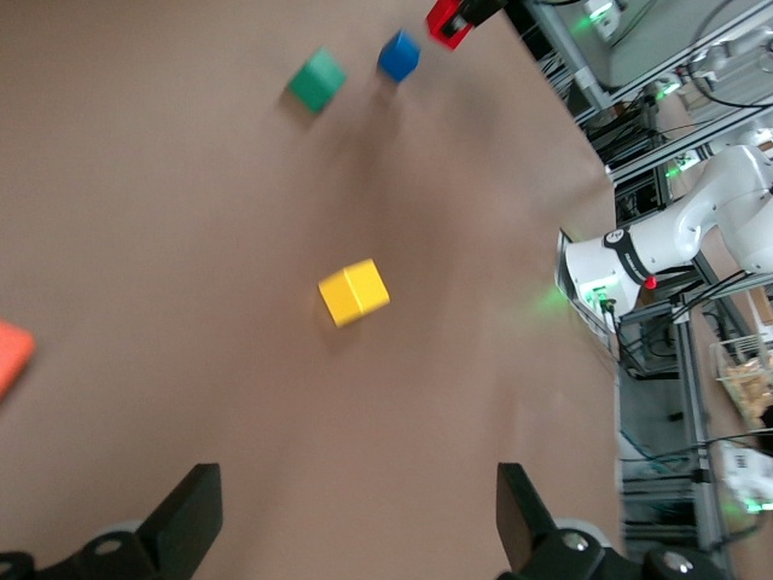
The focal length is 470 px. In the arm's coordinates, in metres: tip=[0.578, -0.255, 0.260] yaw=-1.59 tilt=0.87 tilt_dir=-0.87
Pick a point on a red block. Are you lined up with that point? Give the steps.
Red block: pixel (17, 343)
Spot straight below the gripper: (138, 500)
Offset right in the picture: about -0.102 m
Offset up in the picture: about 0.091 m
Picture right, in the arm's axes = (cos(yaw), sin(yaw)) = (cos(-1.59), sin(-1.59)) = (-0.019, -1.000)
Picture up, in the arm's axes = (-sin(yaw), cos(yaw)) = (1.000, -0.019)
Move = offset right * picture right + offset up * picture up = -0.102 * (-0.019, -1.000) + 0.091 * (1.000, -0.019) = (0.093, 0.100) m
Goal = tip + move = (0.578, -0.255) + (0.093, 0.100) = (0.671, -0.155) m
Distance to move = sqrt(0.093^2 + 0.100^2) = 0.137 m
Lined up (within 0.02 m)? 0.137 >= 0.02, so no
